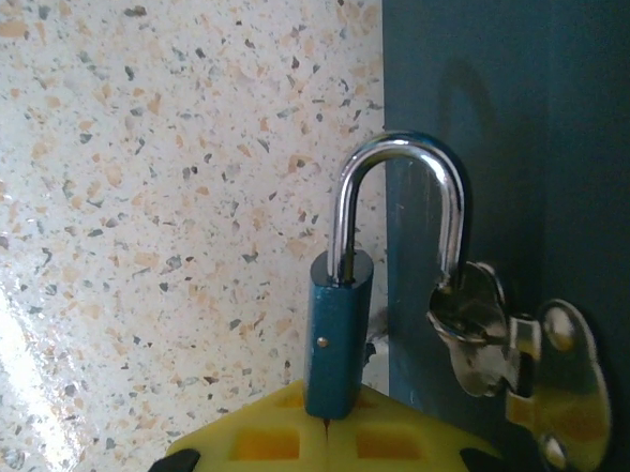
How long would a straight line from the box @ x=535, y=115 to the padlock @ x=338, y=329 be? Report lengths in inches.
1.6
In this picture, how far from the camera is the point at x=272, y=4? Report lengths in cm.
9.7
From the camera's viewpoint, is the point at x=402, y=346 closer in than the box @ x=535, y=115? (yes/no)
No
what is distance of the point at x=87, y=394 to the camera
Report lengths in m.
0.098
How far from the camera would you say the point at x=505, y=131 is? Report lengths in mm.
57
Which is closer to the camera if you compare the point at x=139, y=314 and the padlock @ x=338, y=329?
padlock @ x=338, y=329
